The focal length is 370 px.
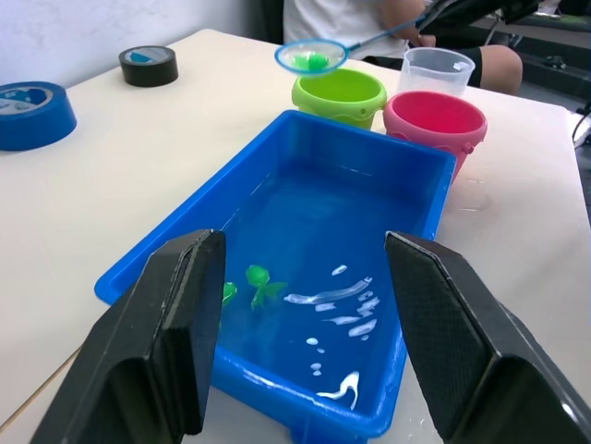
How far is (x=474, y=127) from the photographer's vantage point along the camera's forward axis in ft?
1.277

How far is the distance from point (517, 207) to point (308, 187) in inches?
9.31

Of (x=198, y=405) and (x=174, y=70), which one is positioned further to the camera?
(x=174, y=70)

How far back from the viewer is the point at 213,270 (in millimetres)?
80

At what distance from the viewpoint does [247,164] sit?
13.24 inches

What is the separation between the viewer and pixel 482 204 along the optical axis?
0.400 metres

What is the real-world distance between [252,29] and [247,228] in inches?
32.27

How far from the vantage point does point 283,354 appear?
0.802ft

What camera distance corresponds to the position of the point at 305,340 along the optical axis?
9.96 inches

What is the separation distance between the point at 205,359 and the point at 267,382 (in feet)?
0.394

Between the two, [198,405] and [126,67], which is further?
[126,67]

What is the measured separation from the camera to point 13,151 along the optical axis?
1.513 feet

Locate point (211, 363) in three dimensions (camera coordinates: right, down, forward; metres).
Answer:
(-0.018, 0.029, 0.076)

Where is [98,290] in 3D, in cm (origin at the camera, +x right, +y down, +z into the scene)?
(-11.7, 4.0, 21.5)

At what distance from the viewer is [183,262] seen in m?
0.071

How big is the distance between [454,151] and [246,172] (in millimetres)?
208

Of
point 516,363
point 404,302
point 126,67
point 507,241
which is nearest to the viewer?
point 516,363
